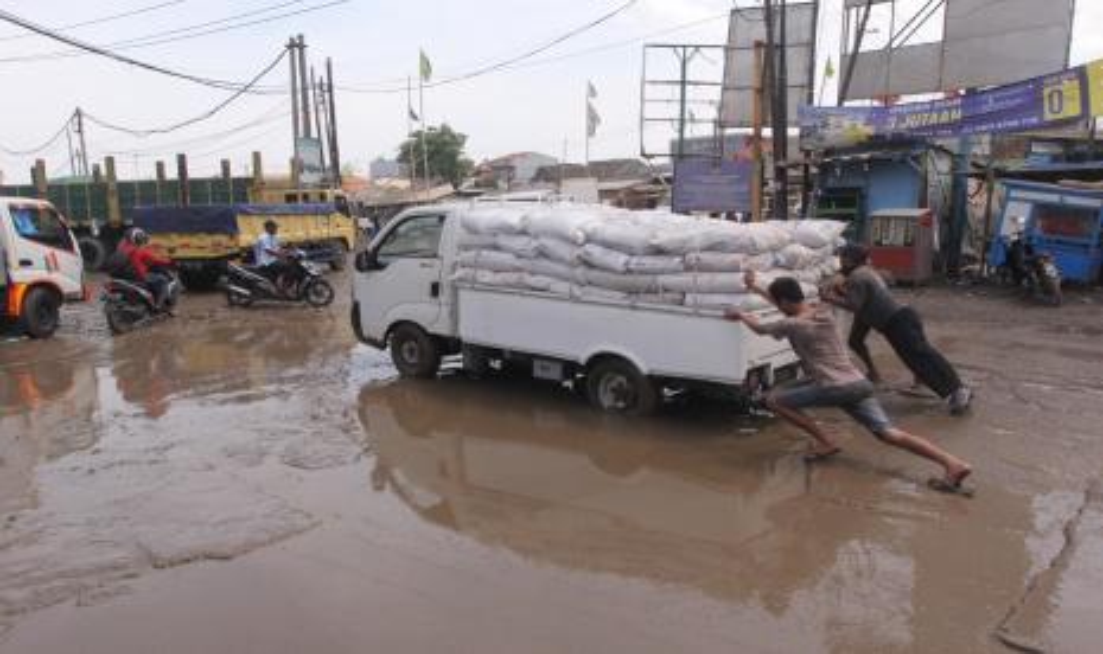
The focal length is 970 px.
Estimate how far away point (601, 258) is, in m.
7.516
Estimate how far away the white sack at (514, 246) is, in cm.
815.6
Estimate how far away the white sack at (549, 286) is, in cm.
796.9
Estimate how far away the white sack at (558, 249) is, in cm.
783.8
